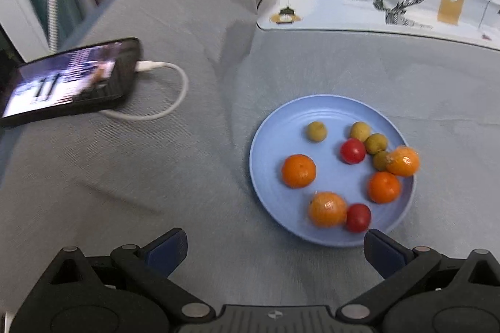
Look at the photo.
**Question:** Could a parallel gripper set to 2 centimeters close around the orange fruit at pixel x=298, y=171? True or false?
**Answer:** false

**Question:** Wider than 2 centimeters? I mean the red tomato at pixel x=352, y=151. True or false?
**Answer:** true

**Question:** Which has the lower depth value, the grey cloth at pixel x=94, y=182 or the red tomato at pixel x=352, y=151?
**Answer:** the grey cloth

**Question:** distance from camera to the blue plate at pixel x=279, y=138? (Unit: centimetres) No need to be exact.
**Answer:** around 33 centimeters

